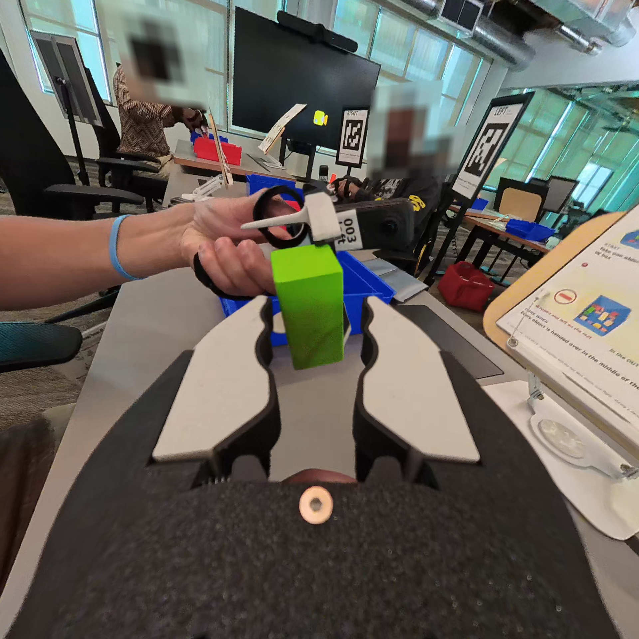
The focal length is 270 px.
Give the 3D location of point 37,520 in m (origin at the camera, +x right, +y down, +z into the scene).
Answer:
(-0.237, 0.169, 0.225)

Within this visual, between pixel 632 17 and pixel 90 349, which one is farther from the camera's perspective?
pixel 632 17

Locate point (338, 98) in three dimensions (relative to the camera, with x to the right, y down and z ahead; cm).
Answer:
(23.3, -268.8, 326.3)

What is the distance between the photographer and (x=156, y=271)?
28.0 cm

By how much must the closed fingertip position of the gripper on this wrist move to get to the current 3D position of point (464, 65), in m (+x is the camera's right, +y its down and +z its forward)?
(2.540, -4.448, 4.554)

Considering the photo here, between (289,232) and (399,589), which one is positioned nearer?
(399,589)

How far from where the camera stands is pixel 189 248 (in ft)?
0.806

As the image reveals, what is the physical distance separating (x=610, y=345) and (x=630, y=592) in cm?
25.0

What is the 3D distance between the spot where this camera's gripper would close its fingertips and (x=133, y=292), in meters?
0.505

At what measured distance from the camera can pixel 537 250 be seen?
2134mm

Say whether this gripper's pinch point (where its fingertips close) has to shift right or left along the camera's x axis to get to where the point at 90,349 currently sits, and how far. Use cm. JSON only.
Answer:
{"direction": "left", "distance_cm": 57.1}

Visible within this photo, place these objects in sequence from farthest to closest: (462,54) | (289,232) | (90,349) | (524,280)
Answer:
(462,54) → (90,349) → (524,280) → (289,232)

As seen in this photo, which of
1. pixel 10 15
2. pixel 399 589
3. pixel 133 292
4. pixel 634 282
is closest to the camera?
pixel 399 589

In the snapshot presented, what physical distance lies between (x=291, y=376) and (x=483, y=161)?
0.974 metres

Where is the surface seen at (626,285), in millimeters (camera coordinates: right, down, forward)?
(374, -42, 326)

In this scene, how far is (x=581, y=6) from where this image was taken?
299.0cm

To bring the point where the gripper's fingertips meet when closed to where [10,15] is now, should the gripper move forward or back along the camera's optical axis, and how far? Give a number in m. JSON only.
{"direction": "forward", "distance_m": 2.842}

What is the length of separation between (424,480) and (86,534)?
68mm

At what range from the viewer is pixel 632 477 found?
35.4 centimetres

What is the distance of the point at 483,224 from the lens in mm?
2315

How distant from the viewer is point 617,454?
413mm

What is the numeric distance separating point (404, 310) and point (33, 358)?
670 mm

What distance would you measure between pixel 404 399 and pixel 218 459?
0.050 m

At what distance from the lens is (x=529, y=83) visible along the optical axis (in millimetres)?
4470

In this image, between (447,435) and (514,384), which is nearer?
(447,435)

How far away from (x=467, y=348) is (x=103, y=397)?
0.643 meters

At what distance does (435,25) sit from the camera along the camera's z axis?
3.942 meters
